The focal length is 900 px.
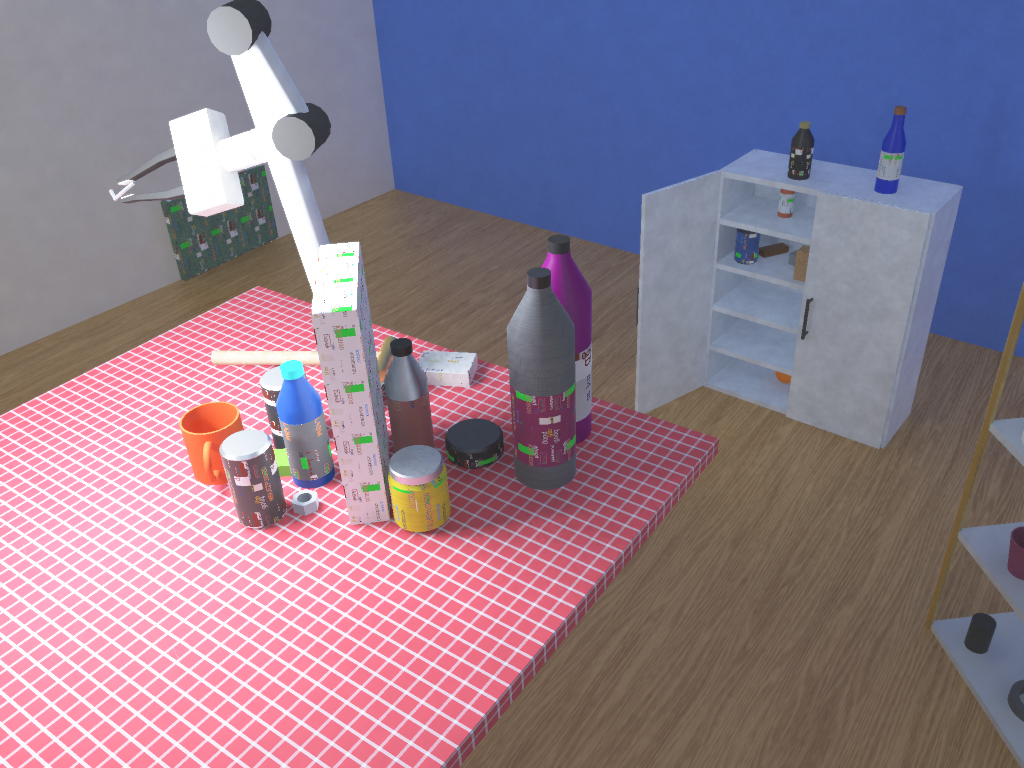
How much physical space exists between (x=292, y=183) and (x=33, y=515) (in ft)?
1.92

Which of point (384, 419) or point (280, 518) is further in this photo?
point (384, 419)

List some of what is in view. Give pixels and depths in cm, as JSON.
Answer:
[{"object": "jar", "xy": [419, 488], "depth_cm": 113.7}, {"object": "bottle", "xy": [408, 398], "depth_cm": 124.0}]

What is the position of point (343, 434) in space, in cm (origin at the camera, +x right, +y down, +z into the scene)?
(-21.1, 6.3, 111.9)

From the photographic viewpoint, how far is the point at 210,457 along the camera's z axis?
1.23 meters

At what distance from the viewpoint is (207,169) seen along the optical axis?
121.5 centimetres

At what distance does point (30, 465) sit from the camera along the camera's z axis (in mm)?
1347

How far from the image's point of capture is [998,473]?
2647 mm

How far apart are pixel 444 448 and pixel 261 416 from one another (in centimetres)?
31.7

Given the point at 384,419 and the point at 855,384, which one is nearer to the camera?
the point at 384,419

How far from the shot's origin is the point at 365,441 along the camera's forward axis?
3.705 ft

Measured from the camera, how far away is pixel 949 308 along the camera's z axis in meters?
3.27

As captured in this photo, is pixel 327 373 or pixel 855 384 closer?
pixel 327 373

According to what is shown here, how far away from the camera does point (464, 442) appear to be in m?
1.29

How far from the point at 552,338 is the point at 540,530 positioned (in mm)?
255

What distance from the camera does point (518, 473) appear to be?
1.25m

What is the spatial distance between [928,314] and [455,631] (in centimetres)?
215.4

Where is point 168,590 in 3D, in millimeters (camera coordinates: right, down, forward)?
(-426, 256, 1111)
